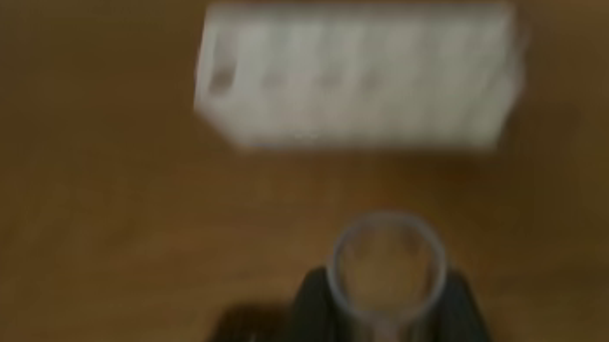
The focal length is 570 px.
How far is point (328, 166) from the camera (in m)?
0.389
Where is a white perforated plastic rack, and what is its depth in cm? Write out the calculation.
Position in the image: (383, 75)
Endpoints: (198, 75), (520, 75)
Apparent size = 520 - 198 = 322 px
True size ≈ 18.3 cm
Depth = focal length × true size / apparent size = 570 × 18.3 / 322 = 32.4 cm
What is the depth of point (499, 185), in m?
0.377
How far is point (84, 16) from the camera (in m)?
0.438
